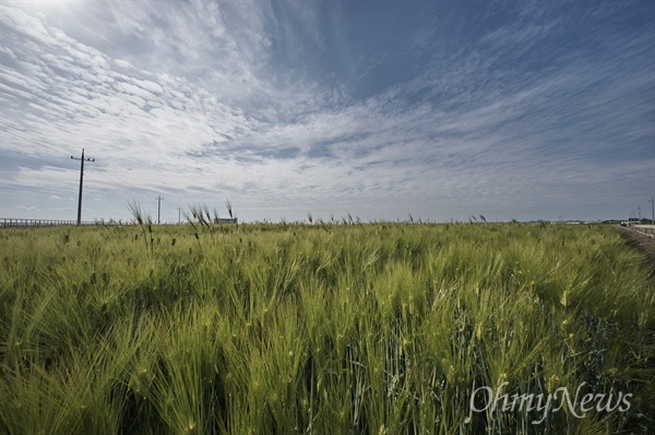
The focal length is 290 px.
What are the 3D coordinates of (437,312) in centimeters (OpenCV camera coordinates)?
(50, 43, 130)

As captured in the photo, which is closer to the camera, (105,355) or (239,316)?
(105,355)

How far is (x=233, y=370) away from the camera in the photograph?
42.1 inches

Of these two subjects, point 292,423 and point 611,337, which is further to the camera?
point 611,337

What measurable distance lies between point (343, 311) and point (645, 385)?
141 cm

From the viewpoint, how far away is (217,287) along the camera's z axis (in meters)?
2.12

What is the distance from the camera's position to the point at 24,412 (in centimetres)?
79

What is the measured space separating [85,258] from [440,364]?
3053 millimetres

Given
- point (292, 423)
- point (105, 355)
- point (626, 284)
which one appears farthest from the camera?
point (626, 284)

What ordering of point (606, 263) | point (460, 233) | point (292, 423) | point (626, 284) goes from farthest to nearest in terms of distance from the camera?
1. point (460, 233)
2. point (606, 263)
3. point (626, 284)
4. point (292, 423)

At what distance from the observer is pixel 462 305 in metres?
1.76

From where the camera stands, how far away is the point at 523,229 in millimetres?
8289

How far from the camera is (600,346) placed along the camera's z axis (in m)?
1.46

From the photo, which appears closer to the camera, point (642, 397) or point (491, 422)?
point (491, 422)

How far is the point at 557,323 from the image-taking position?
1.44 metres

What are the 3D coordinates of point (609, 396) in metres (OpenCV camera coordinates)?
(1.14, 0.72, 1.16)

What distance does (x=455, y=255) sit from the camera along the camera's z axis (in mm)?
2902

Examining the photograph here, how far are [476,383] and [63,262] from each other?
3634mm

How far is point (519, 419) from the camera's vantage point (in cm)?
103

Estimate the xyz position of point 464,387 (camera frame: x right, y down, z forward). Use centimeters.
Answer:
(48, 60, 100)

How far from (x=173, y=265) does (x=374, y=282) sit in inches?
77.7

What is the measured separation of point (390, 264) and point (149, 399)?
2067mm

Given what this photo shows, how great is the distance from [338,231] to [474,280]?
491 centimetres
